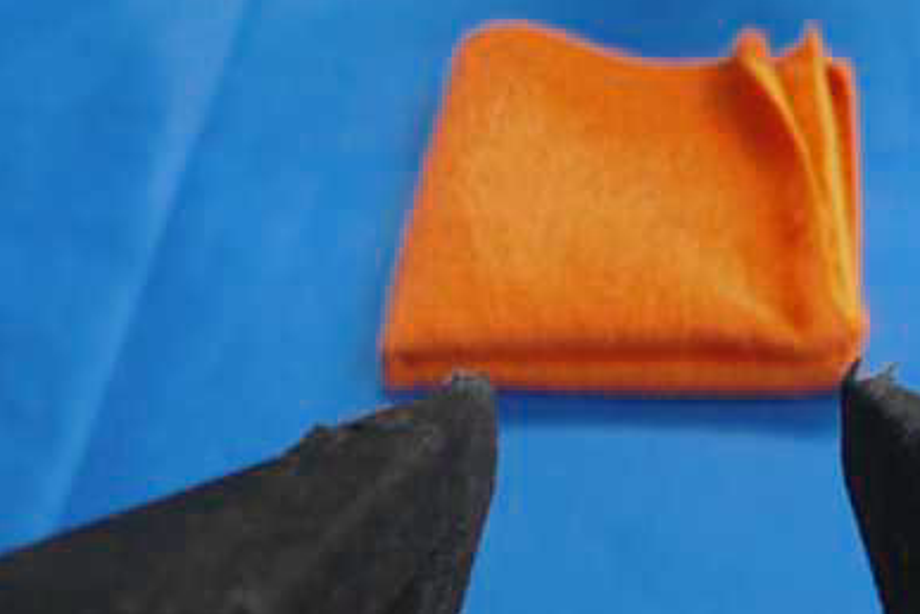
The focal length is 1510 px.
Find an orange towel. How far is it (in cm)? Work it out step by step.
Position in the image: (631, 246)
Opposite edges: (415, 204), (859, 214)
Apparent span = sqrt((859 - 415)^2 + (214 - 204)^2) = 444 px
Physical span ≈ 13.9 cm
Distance = focal length * physical span / apparent span = 1510 * 13.9 / 444 = 47.3 cm
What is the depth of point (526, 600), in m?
0.40
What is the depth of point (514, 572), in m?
0.40
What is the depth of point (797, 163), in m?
0.47
